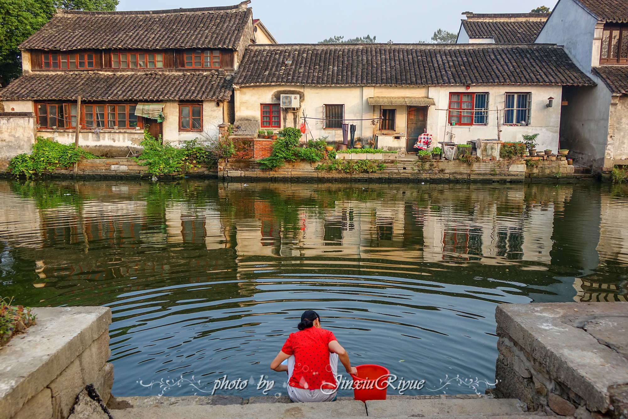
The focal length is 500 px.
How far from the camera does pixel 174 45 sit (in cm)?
2395

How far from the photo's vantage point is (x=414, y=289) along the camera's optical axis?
6.93 metres

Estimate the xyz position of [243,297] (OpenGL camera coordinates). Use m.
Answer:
(-0.93, -1.16, -6.55)

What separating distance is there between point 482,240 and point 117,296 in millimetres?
6732

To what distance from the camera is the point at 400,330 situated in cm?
555

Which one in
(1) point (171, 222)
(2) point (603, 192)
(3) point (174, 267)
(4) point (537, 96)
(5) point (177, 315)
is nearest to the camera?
(5) point (177, 315)

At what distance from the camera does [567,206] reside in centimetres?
1428

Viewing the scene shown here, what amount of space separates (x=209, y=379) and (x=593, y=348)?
3.15 meters

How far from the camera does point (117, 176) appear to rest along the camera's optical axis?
73.4 ft

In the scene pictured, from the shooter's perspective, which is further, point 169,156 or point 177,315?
point 169,156

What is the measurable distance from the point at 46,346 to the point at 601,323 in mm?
4055

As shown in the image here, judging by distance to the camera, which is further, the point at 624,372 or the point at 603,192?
the point at 603,192

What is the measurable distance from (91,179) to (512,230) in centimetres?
1813

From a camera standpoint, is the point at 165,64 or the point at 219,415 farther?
the point at 165,64

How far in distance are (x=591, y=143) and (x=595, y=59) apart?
3.62 metres

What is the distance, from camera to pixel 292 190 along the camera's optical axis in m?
17.9

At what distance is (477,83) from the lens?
2222cm

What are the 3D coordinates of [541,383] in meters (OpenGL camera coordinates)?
(1.61, -1.23, -3.52)

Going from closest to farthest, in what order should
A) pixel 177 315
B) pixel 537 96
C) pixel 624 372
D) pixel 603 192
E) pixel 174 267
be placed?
1. pixel 624 372
2. pixel 177 315
3. pixel 174 267
4. pixel 603 192
5. pixel 537 96

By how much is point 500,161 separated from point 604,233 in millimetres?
10714

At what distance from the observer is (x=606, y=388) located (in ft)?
9.44

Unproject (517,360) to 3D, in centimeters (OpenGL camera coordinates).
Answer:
(161, -119, -392)

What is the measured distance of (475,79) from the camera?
22.3m
